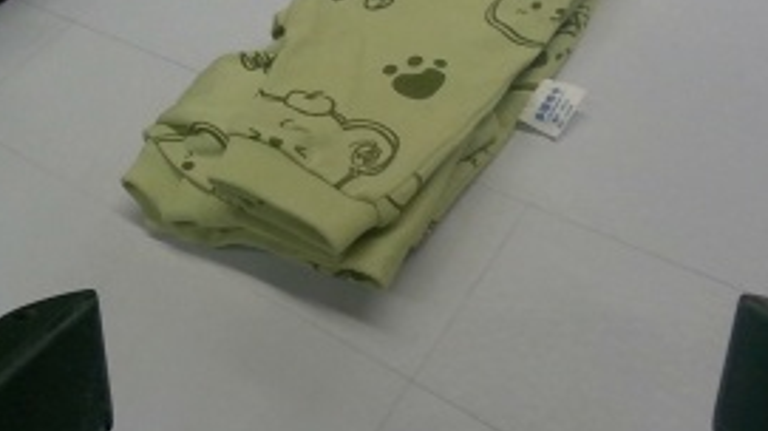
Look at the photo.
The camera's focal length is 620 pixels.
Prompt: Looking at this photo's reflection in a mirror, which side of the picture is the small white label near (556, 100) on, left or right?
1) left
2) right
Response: 1

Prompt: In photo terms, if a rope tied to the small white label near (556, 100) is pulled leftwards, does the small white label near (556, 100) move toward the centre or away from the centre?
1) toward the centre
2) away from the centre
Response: 1

